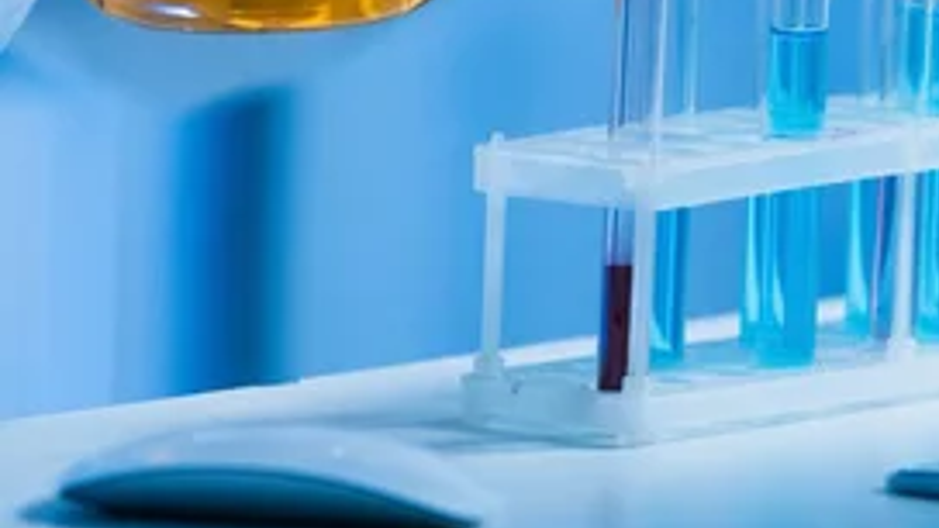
the computer mouse at (281, 481) real-world length	0.11 metres
